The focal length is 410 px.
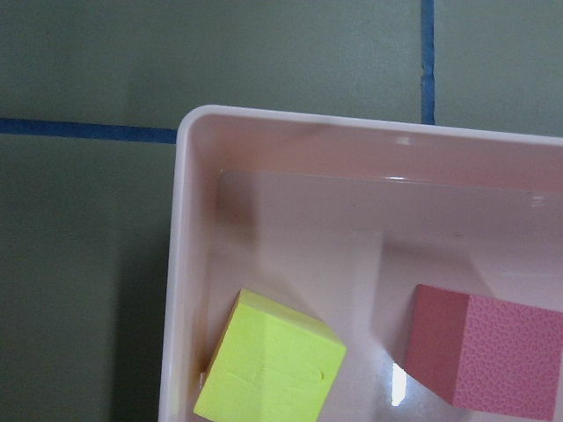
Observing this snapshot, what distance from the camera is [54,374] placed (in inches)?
10.25

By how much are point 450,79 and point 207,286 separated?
22.9cm

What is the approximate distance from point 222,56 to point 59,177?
136 mm

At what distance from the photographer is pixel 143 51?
0.915 ft

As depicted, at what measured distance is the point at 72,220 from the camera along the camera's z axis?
0.267 m

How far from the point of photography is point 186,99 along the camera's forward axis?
0.280 meters

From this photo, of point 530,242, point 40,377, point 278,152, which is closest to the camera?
point 278,152

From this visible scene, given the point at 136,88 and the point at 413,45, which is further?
the point at 413,45

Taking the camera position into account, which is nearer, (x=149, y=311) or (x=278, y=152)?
(x=278, y=152)

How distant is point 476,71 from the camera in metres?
0.304

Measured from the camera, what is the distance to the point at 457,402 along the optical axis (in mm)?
219

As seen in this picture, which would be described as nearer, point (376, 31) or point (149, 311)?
point (149, 311)

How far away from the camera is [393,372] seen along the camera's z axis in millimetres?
281

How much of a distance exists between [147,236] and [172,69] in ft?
0.378

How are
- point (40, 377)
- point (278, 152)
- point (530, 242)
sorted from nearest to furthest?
point (278, 152) < point (40, 377) < point (530, 242)

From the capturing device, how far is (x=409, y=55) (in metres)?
0.299

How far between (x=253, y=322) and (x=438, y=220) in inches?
6.15

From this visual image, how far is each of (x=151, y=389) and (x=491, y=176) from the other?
0.852 feet

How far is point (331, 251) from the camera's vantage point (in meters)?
0.282

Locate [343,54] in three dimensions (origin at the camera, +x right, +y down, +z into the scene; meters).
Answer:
(0.044, -0.114, 0.294)

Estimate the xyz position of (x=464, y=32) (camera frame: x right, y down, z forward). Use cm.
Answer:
(13.7, -13.6, 30.5)

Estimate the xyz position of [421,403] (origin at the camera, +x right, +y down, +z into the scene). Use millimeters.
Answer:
(96, 131, 281)
